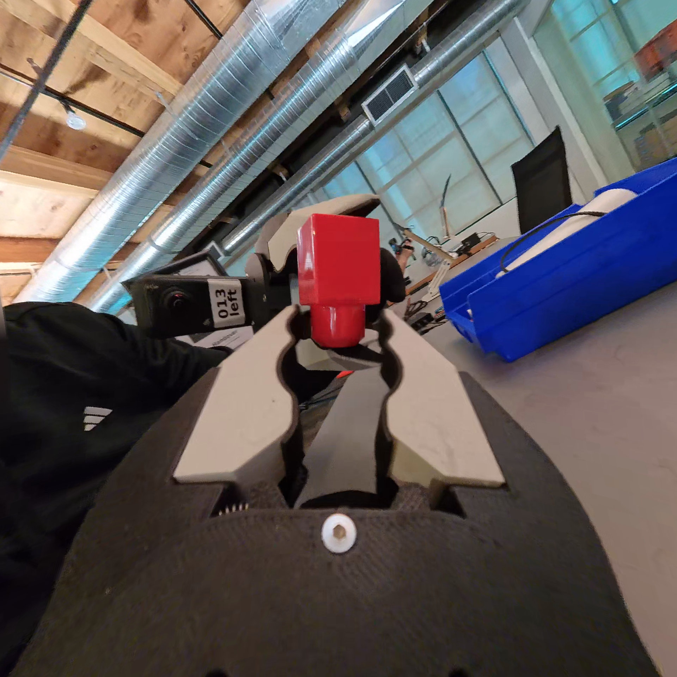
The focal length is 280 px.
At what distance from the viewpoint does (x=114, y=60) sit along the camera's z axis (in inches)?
78.41

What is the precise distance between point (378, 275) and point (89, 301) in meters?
5.307

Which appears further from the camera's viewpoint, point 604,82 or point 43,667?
point 604,82

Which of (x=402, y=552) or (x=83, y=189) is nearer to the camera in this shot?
(x=402, y=552)

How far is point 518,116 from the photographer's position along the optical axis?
414.0cm

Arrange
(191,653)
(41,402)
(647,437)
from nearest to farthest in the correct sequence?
(191,653), (647,437), (41,402)

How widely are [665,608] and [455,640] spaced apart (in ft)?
0.504

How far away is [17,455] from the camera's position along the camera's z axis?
265 millimetres

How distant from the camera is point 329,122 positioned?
4384 mm

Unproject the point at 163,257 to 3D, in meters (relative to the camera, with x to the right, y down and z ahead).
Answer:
(-2.387, -1.106, 3.881)

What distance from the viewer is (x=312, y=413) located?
310.8 centimetres

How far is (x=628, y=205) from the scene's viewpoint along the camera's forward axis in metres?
0.280

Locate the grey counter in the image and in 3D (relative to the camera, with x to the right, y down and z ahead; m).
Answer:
(549, 421), at (0.174, 0.068, 0.234)

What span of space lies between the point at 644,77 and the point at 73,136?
621.0 centimetres

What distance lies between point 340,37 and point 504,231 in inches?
131.55

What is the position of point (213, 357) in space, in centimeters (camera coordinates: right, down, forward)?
(-21.7, 3.2, 49.3)

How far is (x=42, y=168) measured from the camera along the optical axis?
2.481 m

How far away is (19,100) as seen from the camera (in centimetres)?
211.0
